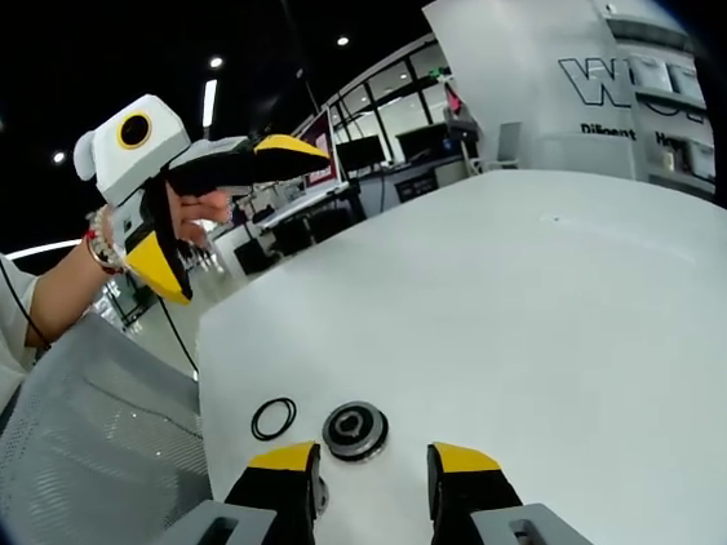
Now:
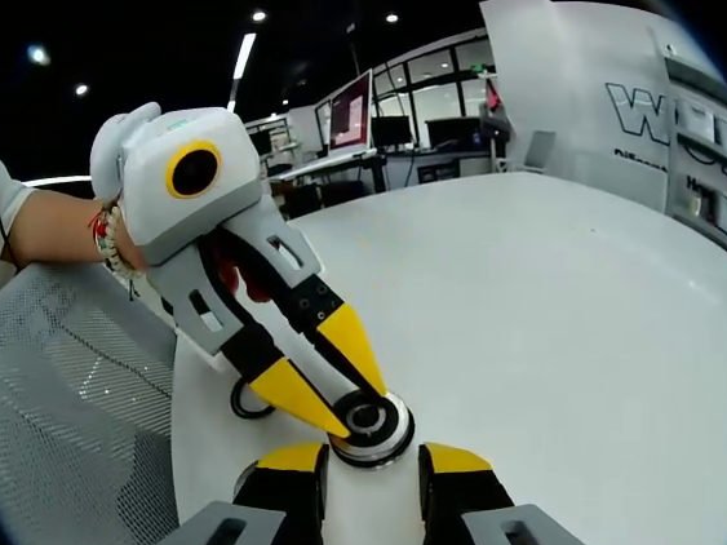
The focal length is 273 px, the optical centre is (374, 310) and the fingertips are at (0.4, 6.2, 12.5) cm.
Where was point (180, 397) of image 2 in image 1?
[210, 433]
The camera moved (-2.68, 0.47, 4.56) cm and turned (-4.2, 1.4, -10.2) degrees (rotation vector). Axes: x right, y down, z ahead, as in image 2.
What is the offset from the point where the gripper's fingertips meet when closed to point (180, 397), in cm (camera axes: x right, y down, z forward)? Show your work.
Same point in image 1: (210, 433)
Lens distortion: too large to triangulate
Estimated depth ≈ 17.3 cm
Right of the camera ≈ -15.8 cm
Down from the camera ≈ 7.0 cm
Offset = (right, down, depth) − fingertips = (-15.8, 7.0, 17.3) − (0.4, 6.2, 12.5) = (-16.2, 0.8, 4.8) cm
If I closed now, would that point be between the fingertips? no
